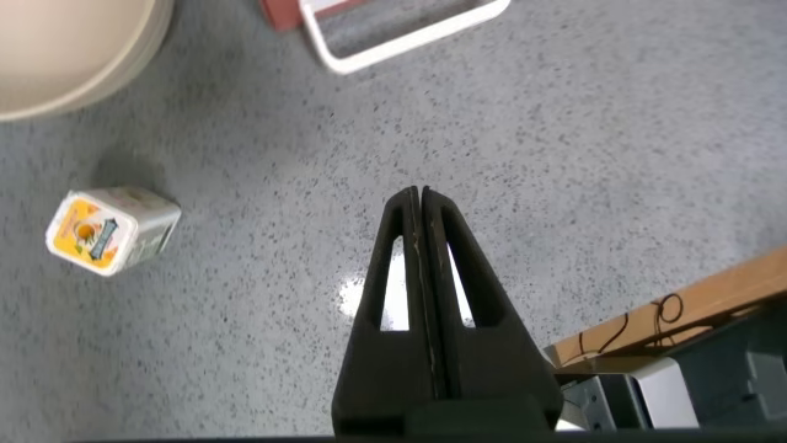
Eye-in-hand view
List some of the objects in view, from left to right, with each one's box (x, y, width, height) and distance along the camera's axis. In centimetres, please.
- beige bowl: [0, 0, 173, 122], 27.5 cm
- yellow and white container: [45, 187, 136, 90], 23.8 cm

